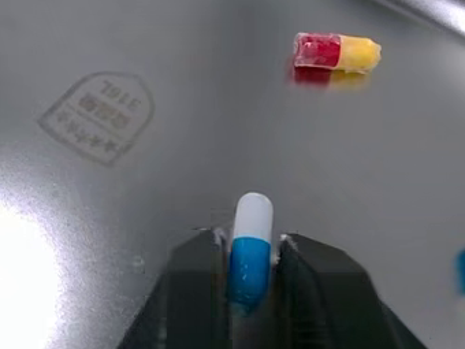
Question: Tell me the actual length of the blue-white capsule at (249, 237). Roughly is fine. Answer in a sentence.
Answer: Tip to tip, the blue-white capsule at (249, 237) measures about 2 cm.

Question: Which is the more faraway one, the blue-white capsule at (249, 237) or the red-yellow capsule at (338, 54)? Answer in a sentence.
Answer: Out of the blue-white capsule at (249, 237) and the red-yellow capsule at (338, 54), the one further from the camera is the red-yellow capsule.

